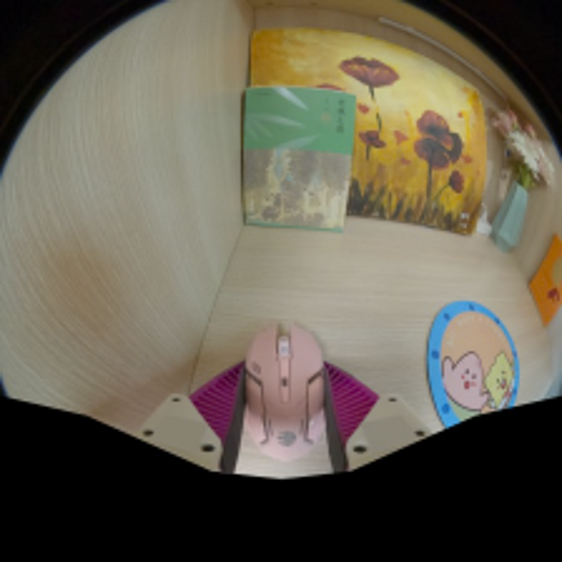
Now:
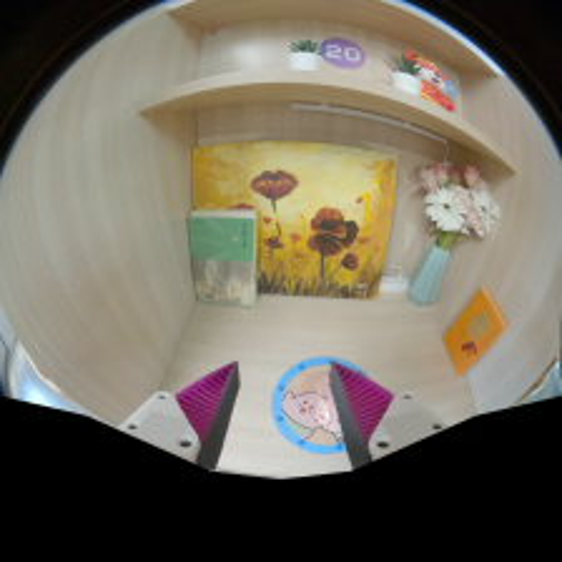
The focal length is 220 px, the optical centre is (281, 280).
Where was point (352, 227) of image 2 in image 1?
[457, 140]
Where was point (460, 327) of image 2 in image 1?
[544, 273]
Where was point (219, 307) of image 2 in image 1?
[286, 231]
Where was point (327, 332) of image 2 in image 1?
[450, 268]
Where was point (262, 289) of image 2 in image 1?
[351, 207]
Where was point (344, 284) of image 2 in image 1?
[449, 210]
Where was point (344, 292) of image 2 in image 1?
[448, 221]
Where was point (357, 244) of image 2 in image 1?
[462, 162]
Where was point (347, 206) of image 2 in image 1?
[450, 117]
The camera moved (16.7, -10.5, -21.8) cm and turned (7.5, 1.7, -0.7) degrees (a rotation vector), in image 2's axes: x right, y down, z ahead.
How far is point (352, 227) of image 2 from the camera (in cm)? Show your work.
In image 1: (457, 140)
Lens distortion: too large to triangulate
Estimated depth ≈ 50.1 cm
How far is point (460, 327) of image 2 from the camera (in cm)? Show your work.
In image 1: (544, 273)
Lens distortion: too large to triangulate
Estimated depth ≈ 40.4 cm
